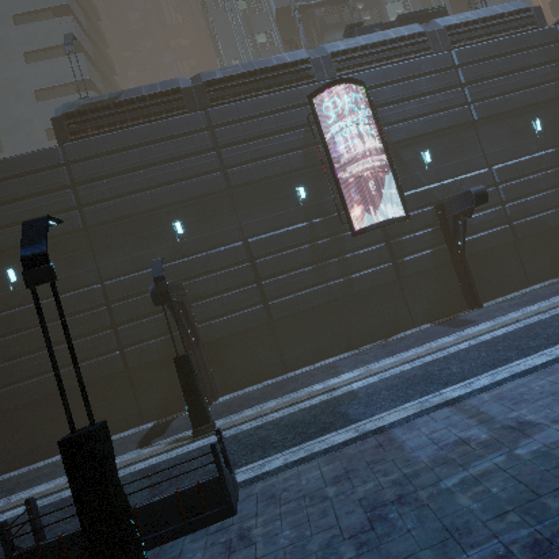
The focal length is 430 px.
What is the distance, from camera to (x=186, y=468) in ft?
37.4

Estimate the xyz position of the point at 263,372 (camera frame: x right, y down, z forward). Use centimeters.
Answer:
(-55, 385, 1883)

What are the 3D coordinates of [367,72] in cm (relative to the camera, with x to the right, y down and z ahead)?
(409, -963, 1919)

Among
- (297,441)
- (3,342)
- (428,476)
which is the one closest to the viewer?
(428,476)

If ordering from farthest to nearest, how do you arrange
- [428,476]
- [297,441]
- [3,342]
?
1. [3,342]
2. [297,441]
3. [428,476]

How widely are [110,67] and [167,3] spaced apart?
97.7 feet

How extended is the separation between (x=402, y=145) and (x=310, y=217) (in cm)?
556

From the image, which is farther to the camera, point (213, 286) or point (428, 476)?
point (213, 286)

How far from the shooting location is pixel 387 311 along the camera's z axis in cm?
1910

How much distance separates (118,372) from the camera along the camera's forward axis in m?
18.5

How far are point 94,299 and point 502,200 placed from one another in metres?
18.5

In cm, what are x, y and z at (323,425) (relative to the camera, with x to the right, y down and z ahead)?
(114, 355, 1089)

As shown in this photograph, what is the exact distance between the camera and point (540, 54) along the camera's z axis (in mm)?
19555

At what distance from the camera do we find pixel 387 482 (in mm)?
7153

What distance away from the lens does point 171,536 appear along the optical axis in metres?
7.97

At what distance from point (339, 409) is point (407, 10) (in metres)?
35.8

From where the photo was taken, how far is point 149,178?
18691 mm

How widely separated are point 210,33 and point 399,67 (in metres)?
30.1

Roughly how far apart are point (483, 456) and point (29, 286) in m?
7.24

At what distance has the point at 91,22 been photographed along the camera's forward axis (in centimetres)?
4063

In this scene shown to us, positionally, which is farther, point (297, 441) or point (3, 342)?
point (3, 342)

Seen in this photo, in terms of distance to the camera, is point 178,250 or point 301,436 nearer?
point 301,436

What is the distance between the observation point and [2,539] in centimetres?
788
